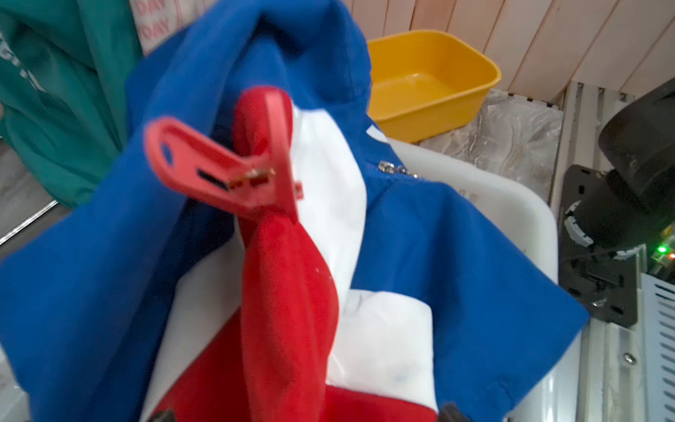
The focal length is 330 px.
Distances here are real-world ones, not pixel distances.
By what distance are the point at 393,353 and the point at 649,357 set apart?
30.0cm

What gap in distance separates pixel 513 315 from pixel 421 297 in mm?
44

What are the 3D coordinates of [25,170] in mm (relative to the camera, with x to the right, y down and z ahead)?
(-403, -49, 387)

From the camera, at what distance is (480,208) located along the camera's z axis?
0.922ft

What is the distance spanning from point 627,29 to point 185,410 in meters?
0.692

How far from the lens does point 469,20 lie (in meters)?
0.599

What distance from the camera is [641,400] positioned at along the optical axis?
0.282 meters

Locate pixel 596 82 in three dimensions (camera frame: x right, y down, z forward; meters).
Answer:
(0.403, -0.186, 0.574)

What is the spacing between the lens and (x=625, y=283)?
34.4cm

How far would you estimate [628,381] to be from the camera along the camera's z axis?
291 millimetres

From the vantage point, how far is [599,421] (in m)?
0.271

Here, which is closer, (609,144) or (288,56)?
(288,56)

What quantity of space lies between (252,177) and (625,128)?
342mm

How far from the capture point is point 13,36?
20.6cm

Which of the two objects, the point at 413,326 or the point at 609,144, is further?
the point at 609,144

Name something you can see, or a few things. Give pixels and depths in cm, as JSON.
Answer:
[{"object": "red clothespin", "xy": [230, 169], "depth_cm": 8.3}]

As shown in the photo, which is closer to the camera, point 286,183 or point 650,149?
point 286,183

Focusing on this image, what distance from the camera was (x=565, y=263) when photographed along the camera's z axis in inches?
13.92
